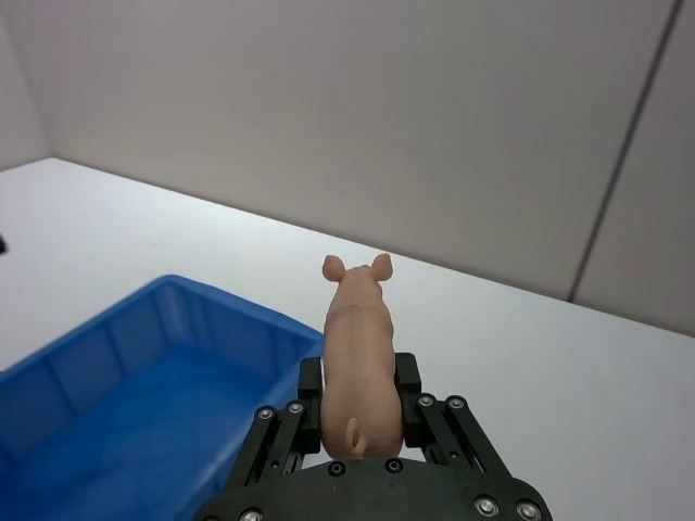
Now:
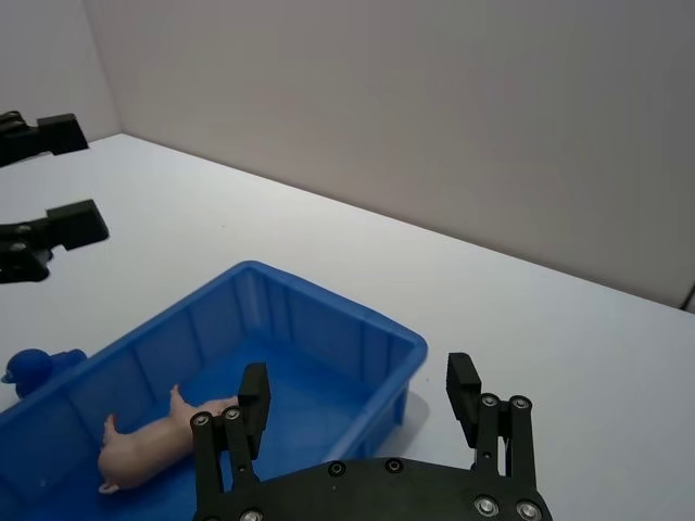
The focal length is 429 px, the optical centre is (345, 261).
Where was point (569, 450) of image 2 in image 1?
hidden
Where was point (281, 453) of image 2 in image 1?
[199, 451]
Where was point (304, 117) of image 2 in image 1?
[229, 139]
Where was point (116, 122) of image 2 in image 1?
[45, 145]
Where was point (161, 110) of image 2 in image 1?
[89, 133]
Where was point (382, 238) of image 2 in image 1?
[306, 250]
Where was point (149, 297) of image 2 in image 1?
[73, 317]
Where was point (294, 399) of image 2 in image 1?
[214, 402]
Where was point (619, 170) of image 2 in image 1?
[503, 181]
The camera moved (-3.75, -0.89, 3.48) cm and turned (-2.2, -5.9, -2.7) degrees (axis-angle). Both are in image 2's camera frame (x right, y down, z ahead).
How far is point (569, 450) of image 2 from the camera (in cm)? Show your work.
Match in image 1: hidden, so can't triangulate
Depth by eye ≈ 29.8 cm
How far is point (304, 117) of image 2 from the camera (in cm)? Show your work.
Match in image 1: (229, 139)
Lens distortion: small
Corrected for the turn = (229, 139) rotated by (2.2, 5.9, 2.7) degrees = (280, 120)
Shift in x = 280 − 304 = -24 px
Pixels from centre = 280 − 345 = -65 px
Depth = (focal length × move right − pixels from centre × move ahead) ÷ shift = (429 × (-3.75) − (-65) × 3.48) ÷ (-24) = (-1608.75 − (-226.2)) ÷ (-24) = -1382.55 ÷ (-24) = 57.6 cm
